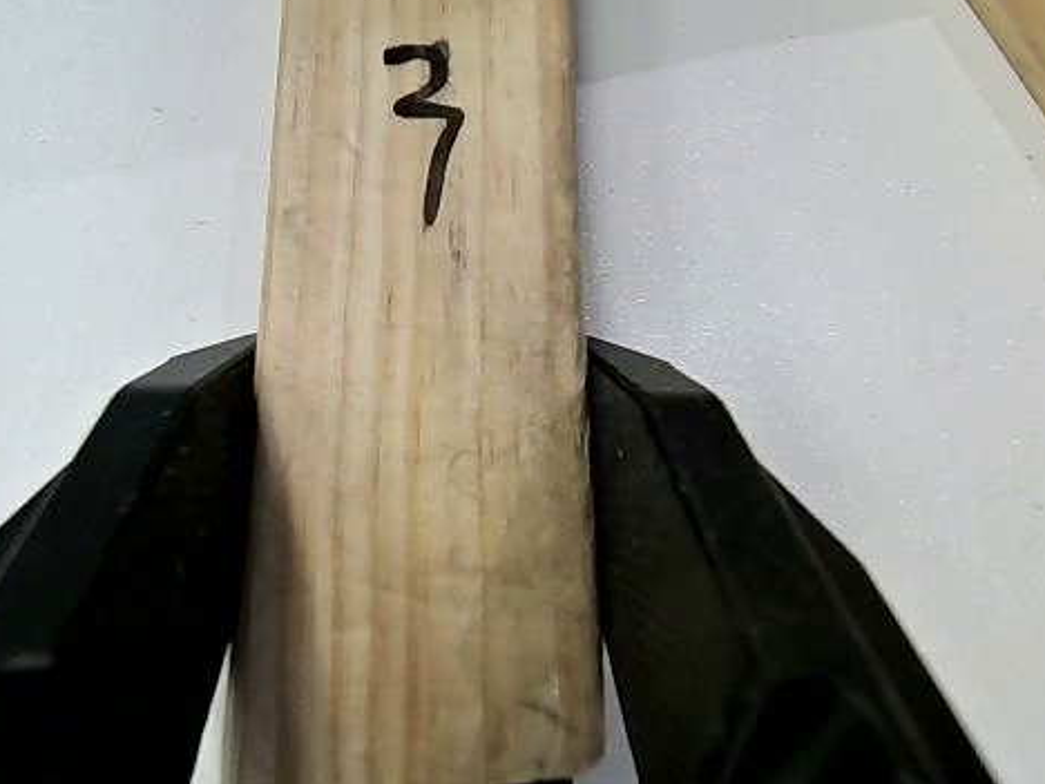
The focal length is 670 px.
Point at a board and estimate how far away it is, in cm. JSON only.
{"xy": [418, 642], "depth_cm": 7.3}
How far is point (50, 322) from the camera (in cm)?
11.2
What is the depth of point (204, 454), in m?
0.07
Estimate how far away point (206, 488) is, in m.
0.07
